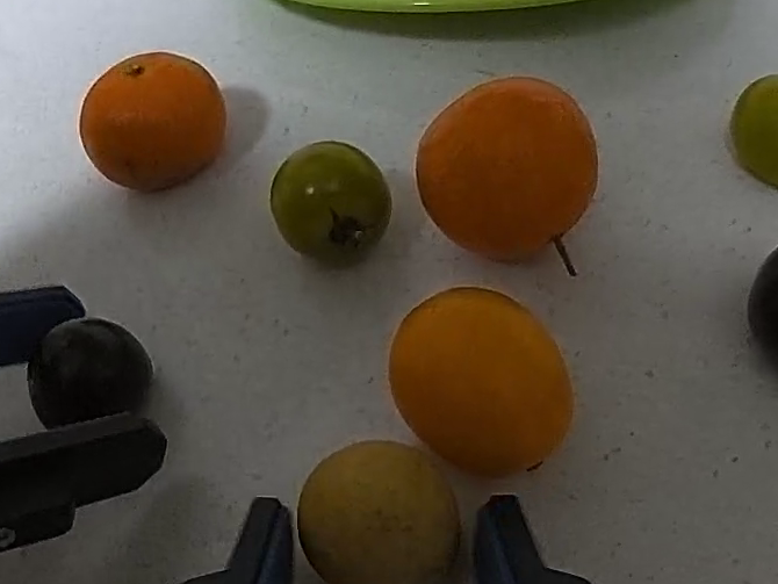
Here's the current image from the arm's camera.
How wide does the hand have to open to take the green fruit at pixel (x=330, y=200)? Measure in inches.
1.1 in
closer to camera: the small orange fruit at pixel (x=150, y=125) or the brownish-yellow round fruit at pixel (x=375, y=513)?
the brownish-yellow round fruit
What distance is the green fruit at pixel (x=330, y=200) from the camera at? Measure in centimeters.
15.3 cm
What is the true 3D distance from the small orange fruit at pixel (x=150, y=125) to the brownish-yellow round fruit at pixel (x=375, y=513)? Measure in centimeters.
12.1 cm
